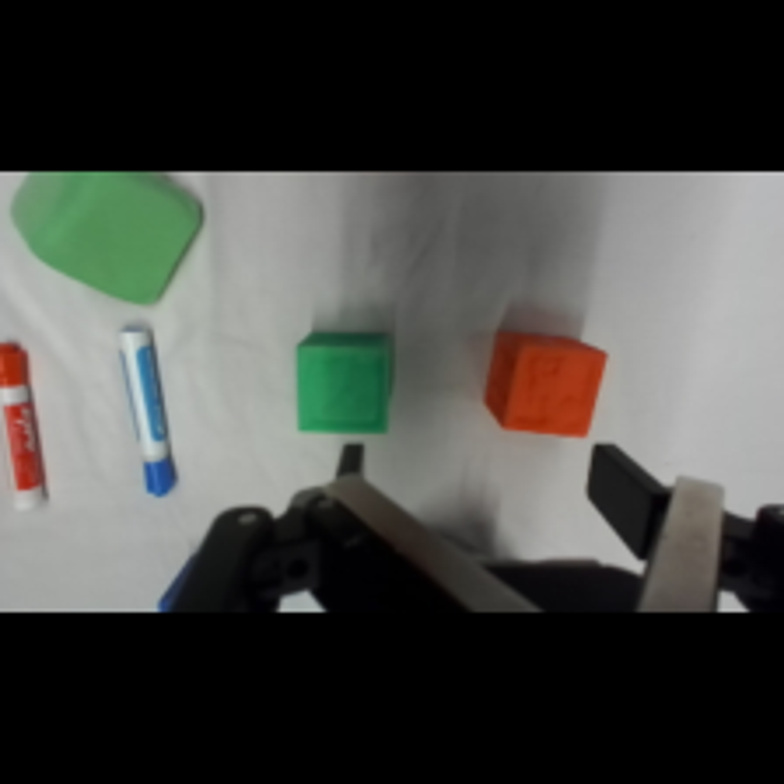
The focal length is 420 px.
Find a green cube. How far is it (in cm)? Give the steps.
Location: (344, 379)
Opposite edges: (344, 337), (344, 432)
Apparent size = 432 − 337 = 95 px
Real size ≈ 5.7 cm
Distance from the camera = focal length × real size / apparent size = 420 × 5.7 / 95 = 25.2 cm
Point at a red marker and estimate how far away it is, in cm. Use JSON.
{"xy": [15, 376], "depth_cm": 28.8}
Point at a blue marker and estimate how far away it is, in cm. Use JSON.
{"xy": [138, 348], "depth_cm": 27.9}
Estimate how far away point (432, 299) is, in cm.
28.8
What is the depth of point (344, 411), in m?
0.256
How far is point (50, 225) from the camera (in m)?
0.228
